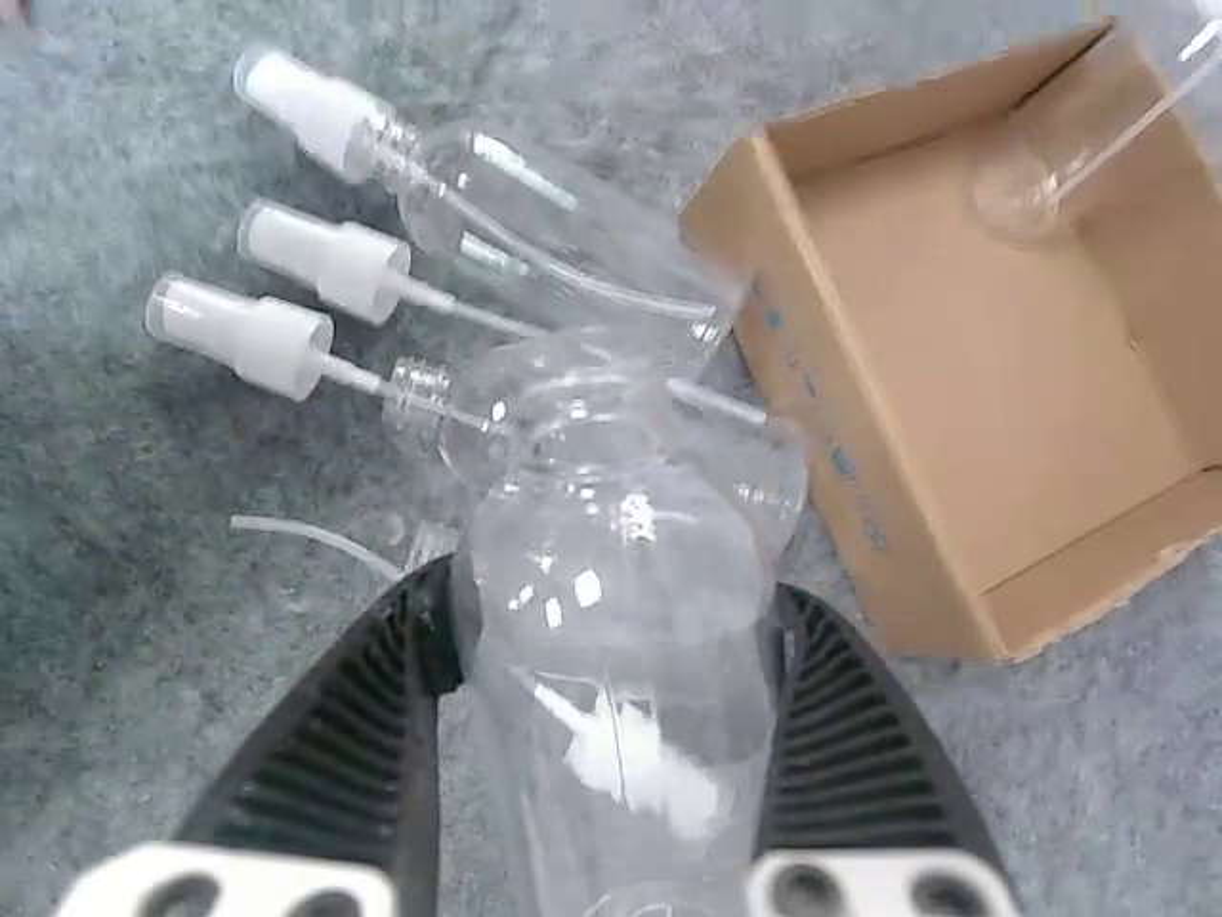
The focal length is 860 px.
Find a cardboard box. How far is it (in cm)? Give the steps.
Location: (869, 488)
Edge pixels: (895, 90), (1131, 591)
Apparent size = √((1131 − 895)² + (591 − 90)²) = 554 px
Physical size ≈ 16.6 cm
Depth = focal length × physical size / apparent size = 860 × 16.6 / 554 = 25.8 cm
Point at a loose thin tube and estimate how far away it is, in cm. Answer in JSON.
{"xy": [310, 532], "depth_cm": 23.7}
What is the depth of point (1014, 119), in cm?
33.8
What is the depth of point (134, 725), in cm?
21.4
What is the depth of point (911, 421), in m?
0.295
